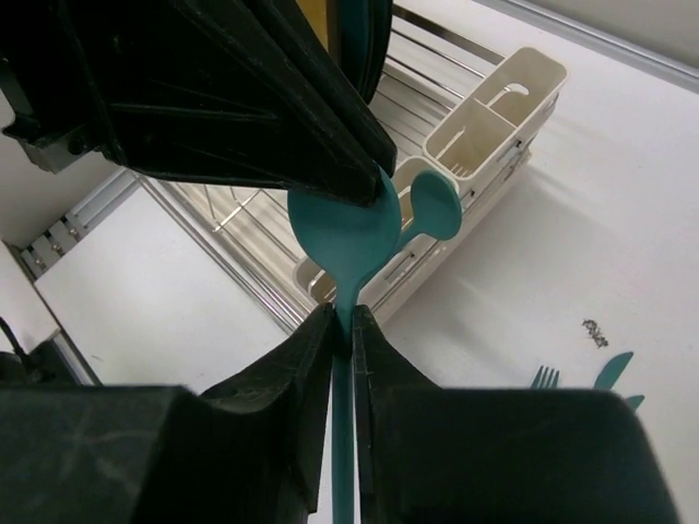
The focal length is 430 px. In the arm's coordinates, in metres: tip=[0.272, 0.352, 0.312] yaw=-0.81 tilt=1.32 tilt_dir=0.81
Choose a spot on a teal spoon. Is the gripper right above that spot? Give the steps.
Teal spoon: at (351, 240)
Spot straight below the gripper: (342, 313)
Error right in the image ~ 0.005 m
Error up in the image ~ 0.021 m
Image right, in the arm's axes = (cos(yaw), sin(yaw)) = (cos(-0.81), sin(-0.81)) = (0.689, -0.724)
Image up, in the arm's axes = (-sin(yaw), cos(yaw)) = (0.724, 0.689)
Move = error right * image right + error up * image up = 0.005 * (0.689, -0.724) + 0.021 * (0.724, 0.689) = (0.019, 0.011) m
Target = tip + move = (0.272, 0.352) + (0.019, 0.011) = (0.291, 0.363) m
Length of the move = sqrt(0.019**2 + 0.011**2) = 0.022 m
Lined up (within 0.02 m)? 0.022 >= 0.02, so no
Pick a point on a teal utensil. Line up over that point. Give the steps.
Teal utensil: at (435, 202)
Spot straight below the gripper: (342, 313)
Error right in the image ~ 0.034 m
Error up in the image ~ 0.088 m
Image right, in the arm's axes = (cos(yaw), sin(yaw)) = (cos(-0.81), sin(-0.81)) = (0.689, -0.724)
Image up, in the arm's axes = (-sin(yaw), cos(yaw)) = (0.724, 0.689)
Move = error right * image right + error up * image up = 0.034 * (0.689, -0.724) + 0.088 * (0.724, 0.689) = (0.087, 0.036) m
Target = tip + move = (0.272, 0.352) + (0.087, 0.036) = (0.359, 0.388) m
Length of the move = sqrt(0.087**2 + 0.036**2) = 0.094 m
Lined up to begin with (within 0.02 m)? 0.094 >= 0.02, so no
